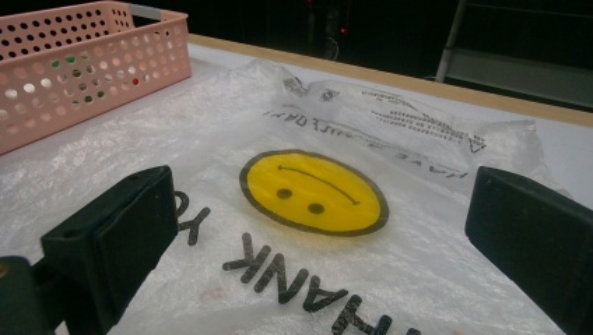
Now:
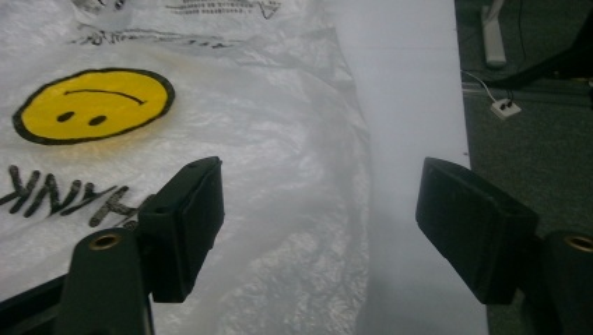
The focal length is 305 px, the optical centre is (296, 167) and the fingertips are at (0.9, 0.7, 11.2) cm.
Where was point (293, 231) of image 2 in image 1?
out of view
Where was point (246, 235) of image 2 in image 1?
out of view
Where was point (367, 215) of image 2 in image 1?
out of view
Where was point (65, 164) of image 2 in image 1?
[289, 245]
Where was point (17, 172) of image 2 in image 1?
[250, 240]
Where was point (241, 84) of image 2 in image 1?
[458, 217]
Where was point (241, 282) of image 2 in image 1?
out of view
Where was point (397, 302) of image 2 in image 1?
out of view
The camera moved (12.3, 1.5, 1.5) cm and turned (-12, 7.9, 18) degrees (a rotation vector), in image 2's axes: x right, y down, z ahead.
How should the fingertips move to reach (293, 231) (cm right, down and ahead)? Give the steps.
Match in image 1: out of view, so can't triangulate
Depth by eye ≈ 14.0 cm
Right of the camera = (x - centre x) · depth / focal length = (293 - 296) · 14.0 / 305 = -0.1 cm
Down from the camera = (y - centre y) · depth / focal length = (231 - 167) · 14.0 / 305 = 2.9 cm
From the fingertips = (right, down, depth) - fingertips = (-0.1, 2.9, 14.0) - (0.9, 0.7, 11.2) = (-1.0, 2.2, 2.8) cm
If I closed now, would that point be between the fingertips? no
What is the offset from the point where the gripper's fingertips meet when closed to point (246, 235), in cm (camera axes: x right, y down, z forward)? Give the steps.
Match in image 1: out of view, so can't triangulate
Depth by eye ≈ 14.3 cm
Right of the camera = (x - centre x) · depth / focal length = (246 - 296) · 14.3 / 305 = -2.3 cm
Down from the camera = (y - centre y) · depth / focal length = (235 - 167) · 14.3 / 305 = 3.2 cm
From the fingertips = (right, down, depth) - fingertips = (-2.3, 3.2, 14.3) - (0.9, 0.7, 11.2) = (-3.2, 2.5, 3.1) cm
If I closed now, would that point be between the fingertips? no
